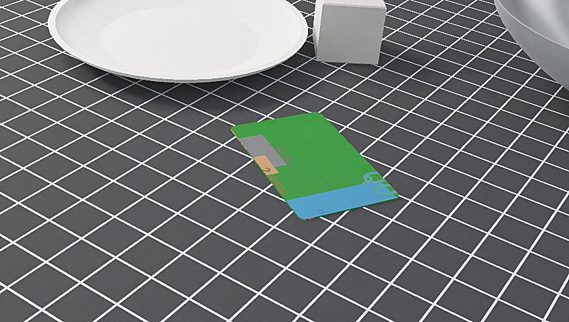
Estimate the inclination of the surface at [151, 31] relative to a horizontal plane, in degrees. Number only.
0
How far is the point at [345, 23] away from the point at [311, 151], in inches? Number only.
4.4
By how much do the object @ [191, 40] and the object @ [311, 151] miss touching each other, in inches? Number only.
1.2
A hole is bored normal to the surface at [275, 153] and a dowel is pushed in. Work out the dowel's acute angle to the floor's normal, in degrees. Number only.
0
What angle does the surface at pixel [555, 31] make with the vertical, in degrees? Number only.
54
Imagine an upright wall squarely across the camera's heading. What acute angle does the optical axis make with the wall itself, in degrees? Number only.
57
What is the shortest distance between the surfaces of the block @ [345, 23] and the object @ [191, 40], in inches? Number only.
0.2
